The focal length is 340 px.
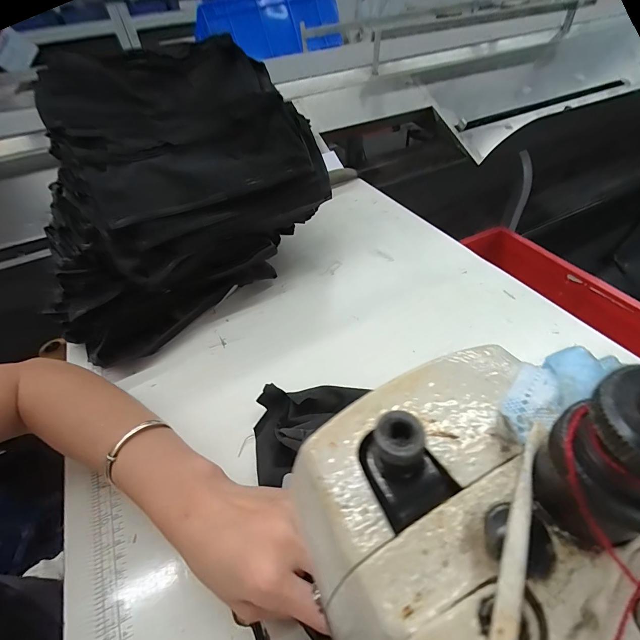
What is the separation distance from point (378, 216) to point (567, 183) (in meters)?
1.610

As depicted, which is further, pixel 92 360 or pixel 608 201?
pixel 608 201

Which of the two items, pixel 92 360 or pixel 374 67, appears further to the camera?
pixel 374 67

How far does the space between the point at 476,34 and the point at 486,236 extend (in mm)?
744

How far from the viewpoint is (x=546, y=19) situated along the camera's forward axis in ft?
4.279

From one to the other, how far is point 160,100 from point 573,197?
2059 mm

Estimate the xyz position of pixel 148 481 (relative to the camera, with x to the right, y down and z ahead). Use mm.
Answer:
(-117, 110, 232)

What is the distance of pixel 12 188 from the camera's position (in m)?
0.728

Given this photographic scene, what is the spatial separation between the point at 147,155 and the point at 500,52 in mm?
1427

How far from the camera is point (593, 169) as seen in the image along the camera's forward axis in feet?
5.414

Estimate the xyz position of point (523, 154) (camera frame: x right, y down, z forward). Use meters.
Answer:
(0.615, -0.501, 1.024)

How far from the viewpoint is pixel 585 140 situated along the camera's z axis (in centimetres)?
143.7

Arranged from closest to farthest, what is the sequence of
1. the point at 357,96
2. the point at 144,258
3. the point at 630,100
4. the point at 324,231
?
the point at 144,258 → the point at 324,231 → the point at 357,96 → the point at 630,100

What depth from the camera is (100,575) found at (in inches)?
9.72

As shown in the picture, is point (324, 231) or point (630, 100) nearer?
point (324, 231)

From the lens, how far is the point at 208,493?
22.7 centimetres

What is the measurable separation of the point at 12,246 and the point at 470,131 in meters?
1.125

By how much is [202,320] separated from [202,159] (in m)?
0.189

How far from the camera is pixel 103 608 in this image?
23.3 centimetres

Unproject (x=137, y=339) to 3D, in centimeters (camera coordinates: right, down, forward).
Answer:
(-21.1, 2.2, 39.2)

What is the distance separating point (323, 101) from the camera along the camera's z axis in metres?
0.970

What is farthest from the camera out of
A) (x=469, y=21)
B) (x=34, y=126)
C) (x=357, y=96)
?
(x=469, y=21)

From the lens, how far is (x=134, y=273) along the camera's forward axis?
0.353 meters
